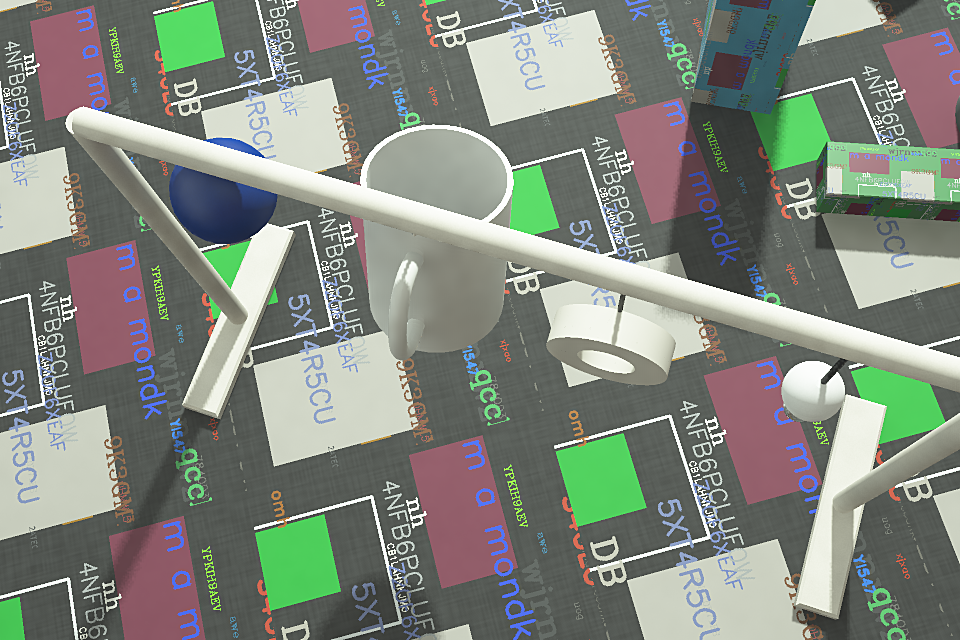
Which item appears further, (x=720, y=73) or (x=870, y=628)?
(x=720, y=73)

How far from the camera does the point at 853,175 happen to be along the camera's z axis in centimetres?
85.6

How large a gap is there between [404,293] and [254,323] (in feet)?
1.091

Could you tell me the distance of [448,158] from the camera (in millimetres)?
631

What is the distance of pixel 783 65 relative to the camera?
2.769 ft

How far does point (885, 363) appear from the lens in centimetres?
50.7

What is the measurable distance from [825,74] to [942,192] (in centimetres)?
14.6

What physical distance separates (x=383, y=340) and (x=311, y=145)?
0.600 ft

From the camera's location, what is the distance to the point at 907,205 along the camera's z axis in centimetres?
85.8

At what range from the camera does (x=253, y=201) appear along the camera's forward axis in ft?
1.899

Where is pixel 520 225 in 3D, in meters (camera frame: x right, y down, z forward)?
(0.033, -0.076, 0.896)

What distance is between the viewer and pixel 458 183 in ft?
2.118

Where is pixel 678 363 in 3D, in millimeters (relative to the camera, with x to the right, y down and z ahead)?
(152, 33, 854)

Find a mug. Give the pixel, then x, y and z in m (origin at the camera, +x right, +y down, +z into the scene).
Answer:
(436, 268), at (-0.023, -0.027, 0.588)

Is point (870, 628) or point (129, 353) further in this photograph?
point (129, 353)

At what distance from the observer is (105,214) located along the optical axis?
918 mm

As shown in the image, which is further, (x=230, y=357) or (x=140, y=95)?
(x=140, y=95)

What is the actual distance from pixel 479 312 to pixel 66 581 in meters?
0.412
